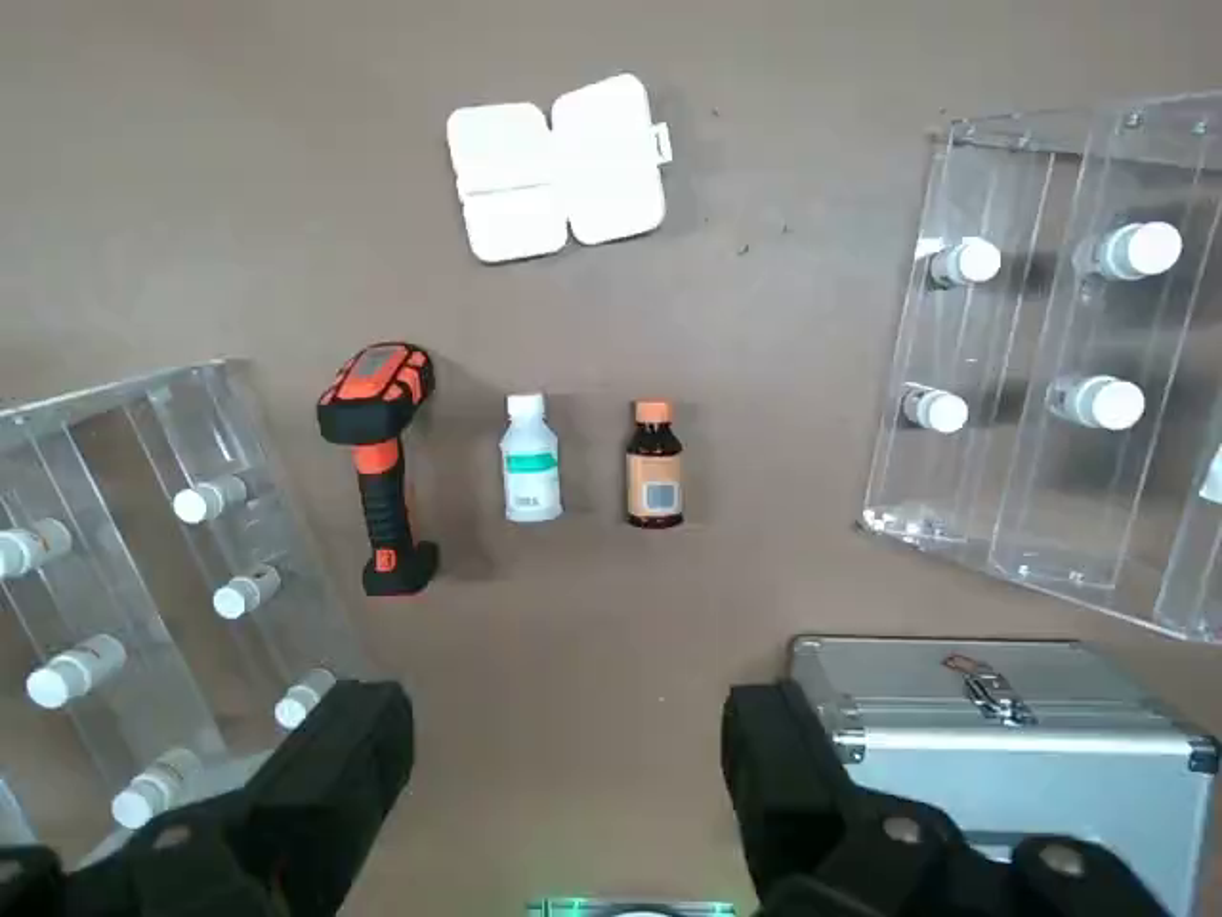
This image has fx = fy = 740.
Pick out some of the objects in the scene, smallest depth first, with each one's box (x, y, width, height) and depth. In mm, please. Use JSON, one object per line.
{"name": "clear vial white cap", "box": [1098, 222, 86, 57], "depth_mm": 435}
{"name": "clear vial white cap", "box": [1077, 376, 69, 56], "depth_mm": 451}
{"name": "white plastic bottle", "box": [1048, 374, 98, 58], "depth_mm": 452}
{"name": "white plastic bottle", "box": [930, 237, 72, 51], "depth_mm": 507}
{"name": "white plastic bottle", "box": [0, 518, 73, 61], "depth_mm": 518}
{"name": "clear vial white cap", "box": [27, 661, 63, 48], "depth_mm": 519}
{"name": "red black cordless screwdriver", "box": [317, 342, 122, 254], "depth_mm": 522}
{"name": "white plastic bottle", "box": [27, 634, 99, 75], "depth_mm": 525}
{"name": "white plastic bottle", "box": [903, 384, 67, 52], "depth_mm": 530}
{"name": "clear vial white cap", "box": [918, 392, 52, 42], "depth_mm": 530}
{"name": "clear vial white cap", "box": [111, 778, 59, 53], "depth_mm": 551}
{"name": "white plastic bottle", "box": [111, 749, 91, 80], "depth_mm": 570}
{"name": "brown medicine bottle", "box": [626, 401, 58, 128], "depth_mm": 571}
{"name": "white plastic bottle", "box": [500, 394, 63, 129], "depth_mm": 574}
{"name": "clear acrylic rack", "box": [861, 92, 361, 550], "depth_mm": 577}
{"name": "clear vial white cap", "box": [506, 394, 40, 24], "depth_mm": 578}
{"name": "white plastic bottle", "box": [172, 476, 76, 49], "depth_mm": 587}
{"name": "white plastic bottle", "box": [212, 564, 71, 57], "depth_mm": 599}
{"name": "white plastic bottle", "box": [273, 669, 63, 61], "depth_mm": 624}
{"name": "clear acrylic rack", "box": [0, 361, 372, 497], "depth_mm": 665}

